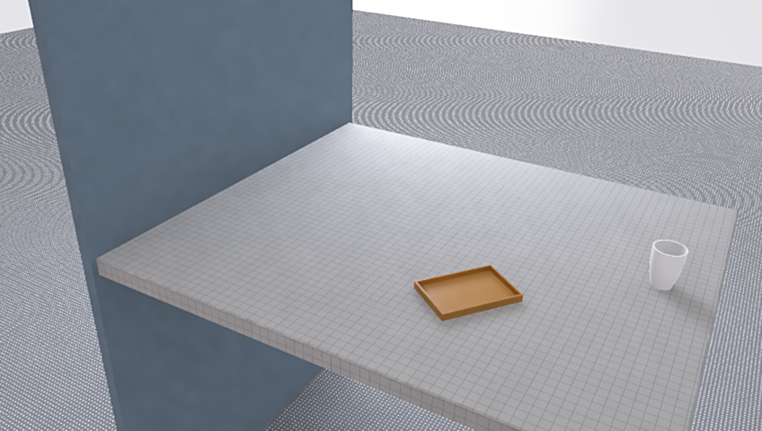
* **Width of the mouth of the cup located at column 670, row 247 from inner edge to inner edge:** 1.7 in
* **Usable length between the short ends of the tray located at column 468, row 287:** 4.7 in
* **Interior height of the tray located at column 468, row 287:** 0.3 in
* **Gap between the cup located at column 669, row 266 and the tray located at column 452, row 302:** 7.8 in
